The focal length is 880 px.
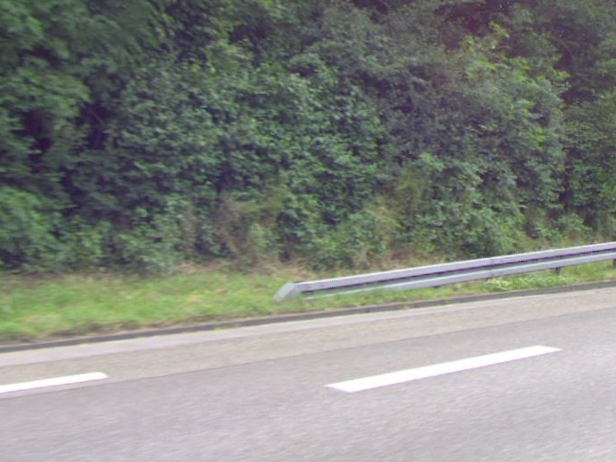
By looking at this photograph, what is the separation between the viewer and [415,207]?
55.1 ft

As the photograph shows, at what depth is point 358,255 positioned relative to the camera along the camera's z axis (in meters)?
15.0

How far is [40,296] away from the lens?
10.0m

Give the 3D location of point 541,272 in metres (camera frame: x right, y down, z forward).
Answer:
(4.03, 0.69, 15.52)

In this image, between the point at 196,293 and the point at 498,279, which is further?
the point at 498,279

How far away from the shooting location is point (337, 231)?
1507cm

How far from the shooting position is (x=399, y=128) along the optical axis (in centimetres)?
1732

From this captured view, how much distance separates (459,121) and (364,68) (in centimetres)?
269

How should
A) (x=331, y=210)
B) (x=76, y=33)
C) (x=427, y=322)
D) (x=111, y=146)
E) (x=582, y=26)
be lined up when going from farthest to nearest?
(x=582, y=26) → (x=331, y=210) → (x=111, y=146) → (x=76, y=33) → (x=427, y=322)

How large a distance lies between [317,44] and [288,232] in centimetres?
419

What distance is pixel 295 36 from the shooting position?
17348mm

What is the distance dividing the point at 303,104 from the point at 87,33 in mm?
4328

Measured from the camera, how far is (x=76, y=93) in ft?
43.2

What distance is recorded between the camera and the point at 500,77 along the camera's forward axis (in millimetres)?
19661

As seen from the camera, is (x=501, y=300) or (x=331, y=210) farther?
(x=331, y=210)

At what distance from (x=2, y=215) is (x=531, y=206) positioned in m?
12.7

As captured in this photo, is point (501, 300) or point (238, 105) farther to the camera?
point (238, 105)

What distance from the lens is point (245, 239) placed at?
45.7 ft

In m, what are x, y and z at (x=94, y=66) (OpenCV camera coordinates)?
(-3.11, -2.31, 12.68)

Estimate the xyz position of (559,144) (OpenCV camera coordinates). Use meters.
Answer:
(5.76, -1.91, 20.52)

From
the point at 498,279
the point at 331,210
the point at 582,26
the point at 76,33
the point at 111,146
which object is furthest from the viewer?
the point at 582,26

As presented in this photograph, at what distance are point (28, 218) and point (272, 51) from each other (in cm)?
693

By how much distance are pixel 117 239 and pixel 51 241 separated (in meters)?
1.05
